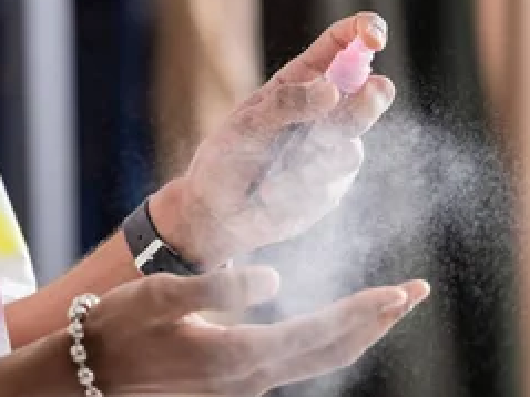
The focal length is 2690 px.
<question>Along the viewing direction, how far away is the white beaded bracelet at (87, 373)?</question>
<answer>About 1.39 metres.</answer>
